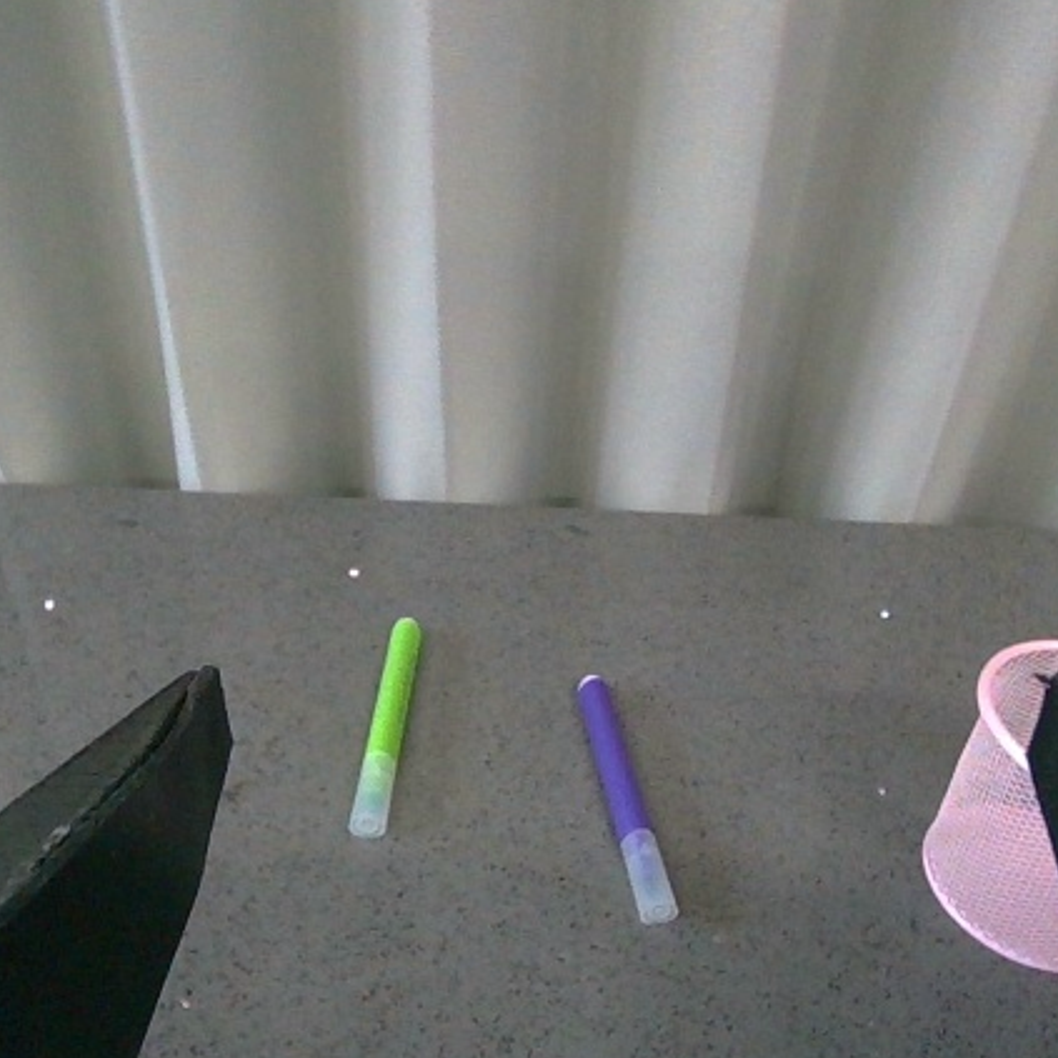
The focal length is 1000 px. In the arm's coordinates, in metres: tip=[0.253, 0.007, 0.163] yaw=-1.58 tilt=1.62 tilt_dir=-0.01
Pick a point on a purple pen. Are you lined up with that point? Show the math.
Purple pen: at (624, 796)
Where the gripper would land, going straight down: below the picture
Offset right in the picture ≈ 0.042 m
Offset up in the picture ≈ 0.250 m
Picture right, in the arm's axes = (cos(yaw), sin(yaw)) = (cos(-1.58), sin(-1.58)) = (-0.009, -1.000)
Picture up, in the arm's axes = (-sin(yaw), cos(yaw)) = (1.000, -0.009)
Move = offset right * picture right + offset up * picture up = 0.042 * (-0.009, -1.000) + 0.250 * (1.000, -0.009) = (0.250, -0.044) m
Target = tip + move = (0.253, 0.007) + (0.250, -0.044) = (0.503, -0.037) m
Length of the move = sqrt(0.250^2 + (-0.044)^2) = 0.254 m
Lined up (within 0.02 m)? 0.254 >= 0.02, so no
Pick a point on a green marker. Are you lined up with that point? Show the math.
Green marker: at (386, 726)
Where the gripper would land, going straight down: below the picture
Offset right in the picture ≈ -0.068 m
Offset up in the picture ≈ 0.289 m
Picture right, in the arm's axes = (cos(yaw), sin(yaw)) = (cos(-1.58), sin(-1.58)) = (-0.009, -1.000)
Picture up, in the arm's axes = (-sin(yaw), cos(yaw)) = (1.000, -0.009)
Move = offset right * picture right + offset up * picture up = -0.068 * (-0.009, -1.000) + 0.289 * (1.000, -0.009) = (0.290, 0.065) m
Target = tip + move = (0.253, 0.007) + (0.290, 0.065) = (0.543, 0.072) m
Length of the move = sqrt(0.290^2 + 0.065^2) = 0.297 m
Lined up (within 0.02 m)? 0.297 >= 0.02, so no
